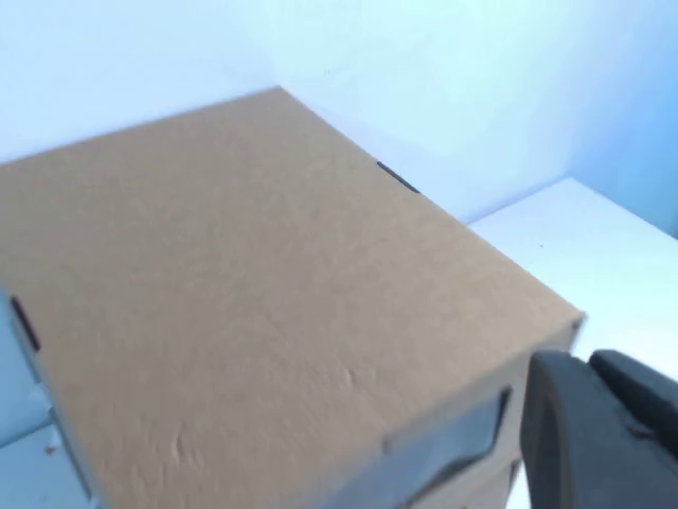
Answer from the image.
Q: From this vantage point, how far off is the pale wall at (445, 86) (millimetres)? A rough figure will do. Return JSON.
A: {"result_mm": 720}
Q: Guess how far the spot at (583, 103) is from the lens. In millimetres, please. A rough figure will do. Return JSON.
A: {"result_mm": 883}
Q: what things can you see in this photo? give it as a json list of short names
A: ["cardboard box", "white surface", "pale walls", "dark gripper"]
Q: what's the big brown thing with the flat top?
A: a cardboard box
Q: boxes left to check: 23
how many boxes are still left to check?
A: there are 23 boxes left to check.
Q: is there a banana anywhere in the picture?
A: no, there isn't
